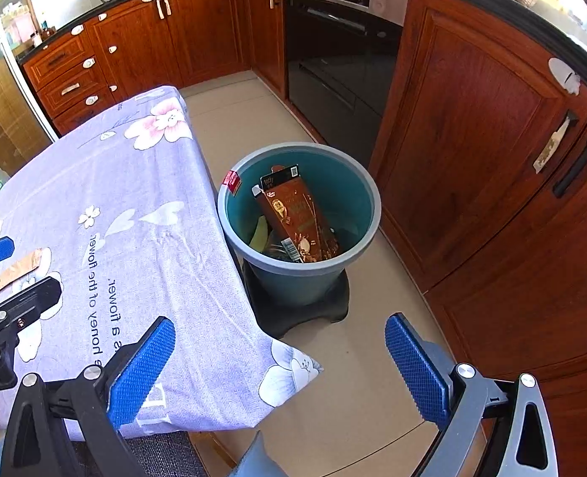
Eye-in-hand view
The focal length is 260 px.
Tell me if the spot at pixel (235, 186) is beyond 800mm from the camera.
No.
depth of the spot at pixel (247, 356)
~209mm.
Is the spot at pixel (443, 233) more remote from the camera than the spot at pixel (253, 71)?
No.
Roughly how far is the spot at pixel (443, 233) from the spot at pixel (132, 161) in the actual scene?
~622mm.
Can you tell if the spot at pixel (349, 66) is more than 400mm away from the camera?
Yes.
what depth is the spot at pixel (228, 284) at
~242mm.
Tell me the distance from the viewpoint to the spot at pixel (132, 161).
~337mm.
